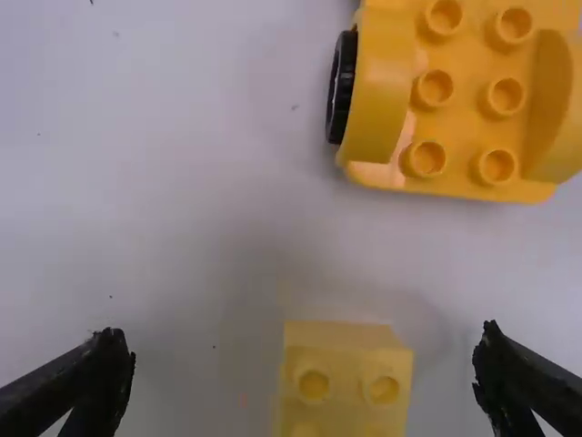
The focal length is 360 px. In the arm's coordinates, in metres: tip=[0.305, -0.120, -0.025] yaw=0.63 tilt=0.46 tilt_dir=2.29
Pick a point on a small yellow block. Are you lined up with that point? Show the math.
Small yellow block: pixel (345, 369)
Spot straight below the gripper: (300, 350)
Error right in the picture ≈ 0.011 m
Error up in the picture ≈ 0.000 m
Picture right, in the arm's axes = (cos(yaw), sin(yaw)) = (cos(0.63), sin(0.63)) = (0.808, 0.589)
Picture up, in the arm's axes = (-sin(yaw), cos(yaw)) = (-0.589, 0.808)
Move = error right × picture right + error up × picture up = 0.011 × (0.808, 0.589) + 0.000 × (-0.589, 0.808) = (0.009, 0.006) m
New position = tip + move = (0.305, -0.120) + (0.009, 0.006) = (0.314, -0.114) m
Distance to move = √(0.009² + 0.006²) = 0.011 m
Lined up (within 0.02 m)? 0.011 < 0.02, so yes
